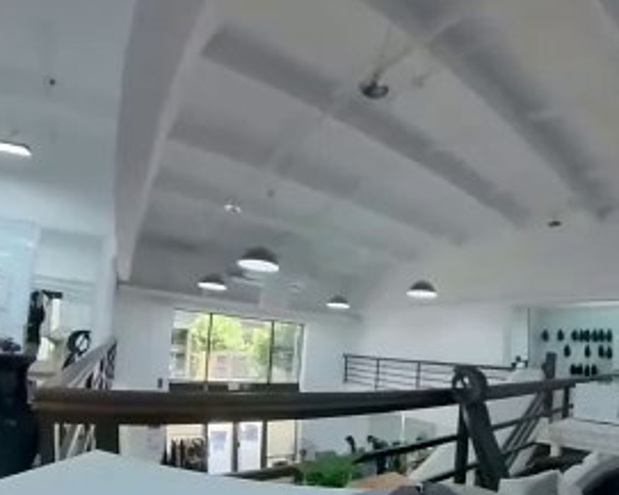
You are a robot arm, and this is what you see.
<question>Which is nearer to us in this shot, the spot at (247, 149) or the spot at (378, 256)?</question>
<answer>spot at (247, 149)</answer>
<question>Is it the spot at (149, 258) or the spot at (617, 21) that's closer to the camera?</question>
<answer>spot at (617, 21)</answer>
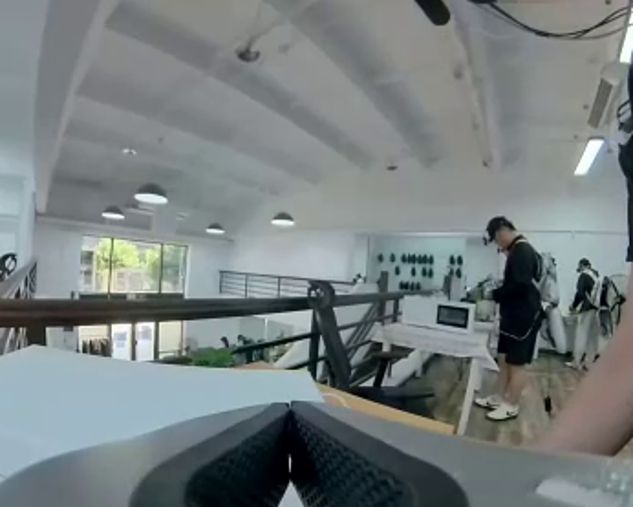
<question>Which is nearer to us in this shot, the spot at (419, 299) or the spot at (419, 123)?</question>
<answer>spot at (419, 299)</answer>
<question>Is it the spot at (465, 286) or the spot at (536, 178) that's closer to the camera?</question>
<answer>spot at (536, 178)</answer>
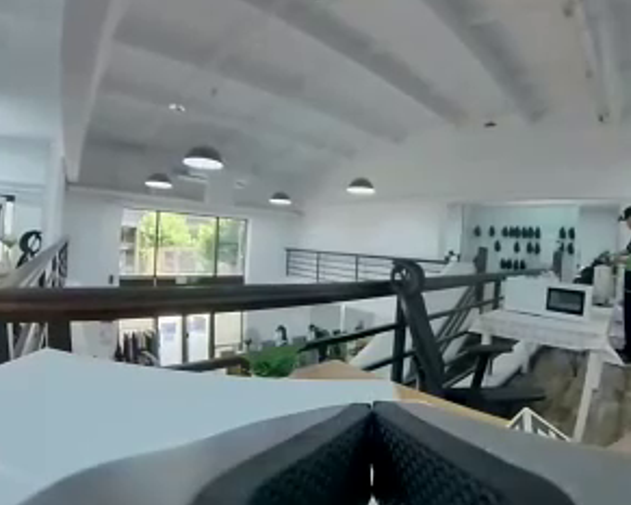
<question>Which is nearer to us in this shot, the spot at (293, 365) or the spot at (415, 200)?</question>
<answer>spot at (293, 365)</answer>
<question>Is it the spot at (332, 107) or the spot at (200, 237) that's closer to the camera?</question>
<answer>spot at (332, 107)</answer>
